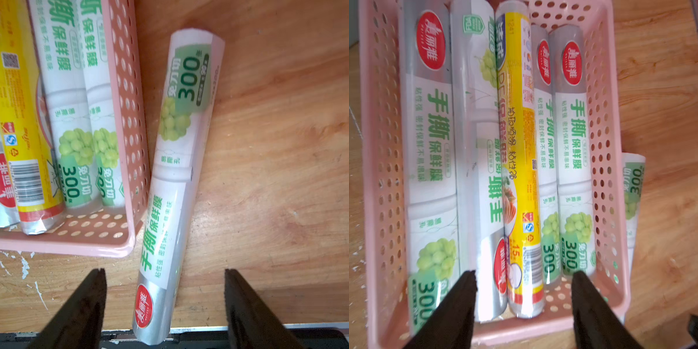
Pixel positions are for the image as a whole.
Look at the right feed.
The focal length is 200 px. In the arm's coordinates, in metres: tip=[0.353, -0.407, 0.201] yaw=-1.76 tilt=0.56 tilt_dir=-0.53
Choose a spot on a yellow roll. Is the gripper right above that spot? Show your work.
Yellow roll: pixel (519, 151)
Spot straight below the gripper: (499, 229)
Error right in the image ≈ 0.020 m
Error up in the image ≈ 0.074 m
Image right, in the arm's axes = (cos(yaw), sin(yaw)) = (cos(-1.76), sin(-1.76)) = (-0.188, -0.982)
Image up, in the arm's axes = (-sin(yaw), cos(yaw)) = (0.982, -0.188)
Move = error right · image right + error up · image up = 0.020 · (-0.188, -0.982) + 0.074 · (0.982, -0.188) = (0.069, -0.034) m
New position = tip + move = (0.353, -0.407) + (0.069, -0.034) = (0.422, -0.441) m
Length of the move = √(0.069² + (-0.034)²) = 0.077 m
Lined up (within 0.02 m)? 0.077 ≥ 0.02, so no
